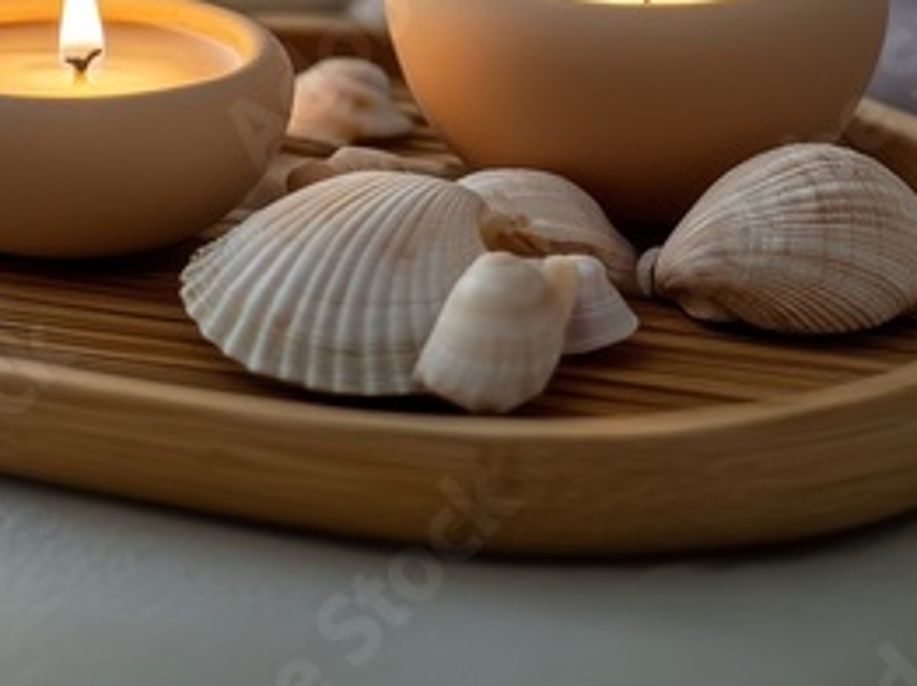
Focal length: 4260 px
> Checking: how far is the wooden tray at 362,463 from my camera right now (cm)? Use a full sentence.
Looking through the camera, the wooden tray at 362,463 is about 76.7 centimeters away.
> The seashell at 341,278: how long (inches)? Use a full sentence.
The overall length of the seashell at 341,278 works out to 2.4 inches.
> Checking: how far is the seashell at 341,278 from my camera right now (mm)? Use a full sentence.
From where the picture was taken, the seashell at 341,278 is about 792 millimeters away.
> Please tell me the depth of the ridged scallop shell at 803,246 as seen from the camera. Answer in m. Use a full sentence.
In camera coordinates, the ridged scallop shell at 803,246 has a depth of 0.818 meters.
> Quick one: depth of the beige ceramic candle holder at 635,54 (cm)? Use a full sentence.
From the viewpoint of this photo, the beige ceramic candle holder at 635,54 is 85.2 centimeters away.
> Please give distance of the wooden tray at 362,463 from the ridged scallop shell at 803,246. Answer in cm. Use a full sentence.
Taking depth into account, the wooden tray at 362,463 and the ridged scallop shell at 803,246 are 10.5 centimeters apart.
